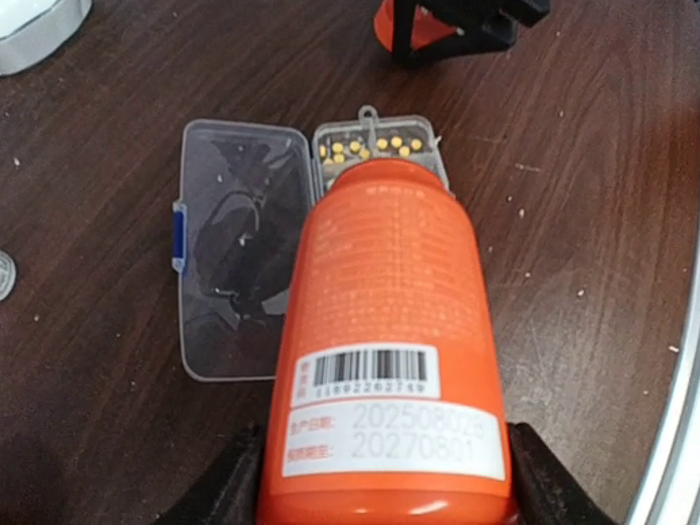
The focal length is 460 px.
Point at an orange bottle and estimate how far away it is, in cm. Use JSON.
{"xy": [388, 433], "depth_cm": 6.6}
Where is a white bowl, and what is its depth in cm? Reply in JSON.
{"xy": [19, 15], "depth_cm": 28.5}
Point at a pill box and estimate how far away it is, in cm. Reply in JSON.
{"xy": [253, 180], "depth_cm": 23.9}
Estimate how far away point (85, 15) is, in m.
0.293
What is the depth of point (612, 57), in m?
0.320
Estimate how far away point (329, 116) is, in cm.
26.4
